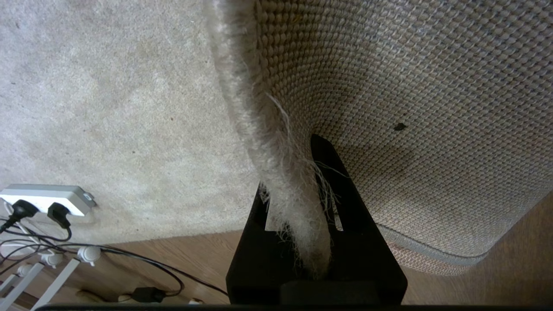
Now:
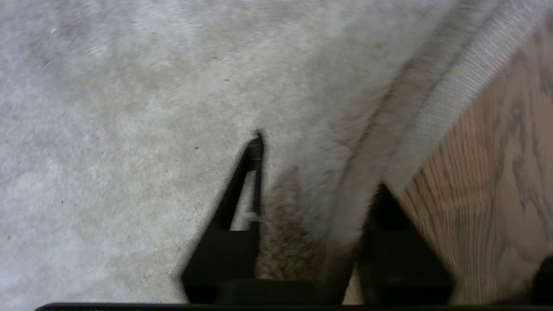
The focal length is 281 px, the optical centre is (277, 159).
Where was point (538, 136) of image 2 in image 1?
out of view
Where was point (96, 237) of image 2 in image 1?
[206, 156]
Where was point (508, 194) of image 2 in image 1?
out of view
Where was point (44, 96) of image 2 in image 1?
out of view
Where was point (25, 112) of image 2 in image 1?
[124, 16]
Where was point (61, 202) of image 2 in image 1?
[171, 119]
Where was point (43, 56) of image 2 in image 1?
out of view
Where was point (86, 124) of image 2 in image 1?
[187, 26]
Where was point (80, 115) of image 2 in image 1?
[179, 15]
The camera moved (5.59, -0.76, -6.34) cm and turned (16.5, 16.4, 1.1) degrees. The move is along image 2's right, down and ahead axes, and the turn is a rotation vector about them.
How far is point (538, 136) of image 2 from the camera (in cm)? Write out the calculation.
In image 1: out of view, so can't triangulate
Estimated depth ~ 37.8 cm
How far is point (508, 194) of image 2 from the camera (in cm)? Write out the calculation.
In image 1: out of view, so can't triangulate
Estimated depth ~ 42.3 cm
